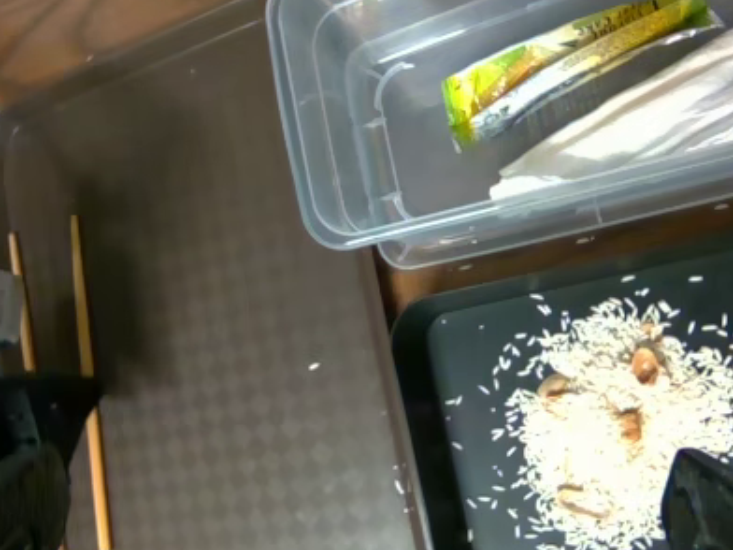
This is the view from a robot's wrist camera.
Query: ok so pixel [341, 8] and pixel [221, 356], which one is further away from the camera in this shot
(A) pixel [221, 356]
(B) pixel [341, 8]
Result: (A)
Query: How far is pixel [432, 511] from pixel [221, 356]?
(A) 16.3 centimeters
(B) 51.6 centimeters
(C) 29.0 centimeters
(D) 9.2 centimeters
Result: (A)
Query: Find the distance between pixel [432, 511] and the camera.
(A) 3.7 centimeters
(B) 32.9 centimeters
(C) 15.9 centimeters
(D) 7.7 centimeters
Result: (B)
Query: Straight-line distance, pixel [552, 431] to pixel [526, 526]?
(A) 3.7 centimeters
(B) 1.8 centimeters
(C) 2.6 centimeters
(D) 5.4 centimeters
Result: (D)
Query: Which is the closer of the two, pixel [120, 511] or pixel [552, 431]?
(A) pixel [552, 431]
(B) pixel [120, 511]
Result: (A)
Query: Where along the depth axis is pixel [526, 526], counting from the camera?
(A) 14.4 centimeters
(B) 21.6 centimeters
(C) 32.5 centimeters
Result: (C)
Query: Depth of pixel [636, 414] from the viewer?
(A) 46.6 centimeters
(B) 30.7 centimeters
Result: (B)
